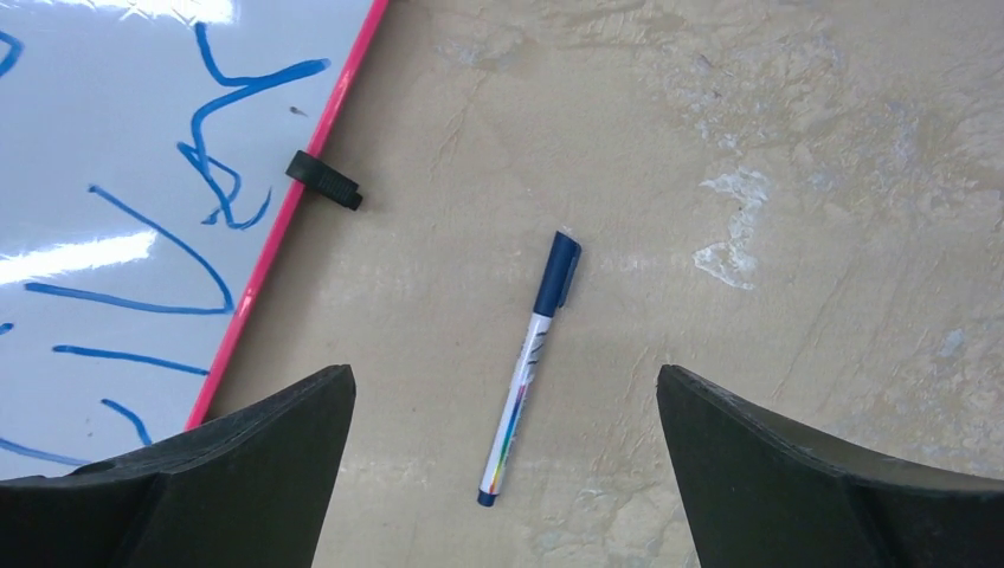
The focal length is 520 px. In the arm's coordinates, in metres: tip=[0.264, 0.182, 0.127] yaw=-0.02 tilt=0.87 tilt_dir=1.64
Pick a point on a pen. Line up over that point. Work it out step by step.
Pen: at (529, 367)
Where the gripper would land: (531, 355)
Gap right in the image: about -0.002 m
Gap up in the image: about -0.006 m
Image right, in the arm's axes = (cos(yaw), sin(yaw)) = (cos(-0.02), sin(-0.02)) = (1.000, -0.020)
Image up, in the arm's axes = (-sin(yaw), cos(yaw)) = (0.020, 1.000)
Move = gap right * image right + gap up * image up = -0.002 * (1.000, -0.020) + (-0.006) * (0.020, 1.000) = (-0.002, -0.006) m
New position = tip + move = (0.264, 0.182) + (-0.002, -0.006) = (0.262, 0.176) m
Length of the move = sqrt((-0.002)^2 + (-0.006)^2) = 0.006 m
Already lined up (within 0.02 m)? 0.006 < 0.02, so yes
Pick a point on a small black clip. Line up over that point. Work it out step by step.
Small black clip: at (321, 181)
Where the gripper would land: (531, 355)
Gap right in the image: about -0.095 m
Gap up in the image: about 0.082 m
Image right, in the arm's axes = (cos(yaw), sin(yaw)) = (cos(-0.02), sin(-0.02)) = (1.000, -0.020)
Image up, in the arm's axes = (-sin(yaw), cos(yaw)) = (0.020, 1.000)
Move = gap right * image right + gap up * image up = -0.095 * (1.000, -0.020) + 0.082 * (0.020, 1.000) = (-0.093, 0.084) m
New position = tip + move = (0.264, 0.182) + (-0.093, 0.084) = (0.171, 0.266) m
Length of the move = sqrt((-0.093)^2 + 0.084^2) = 0.125 m
Already lined up (within 0.02 m)? 0.125 >= 0.02, so no
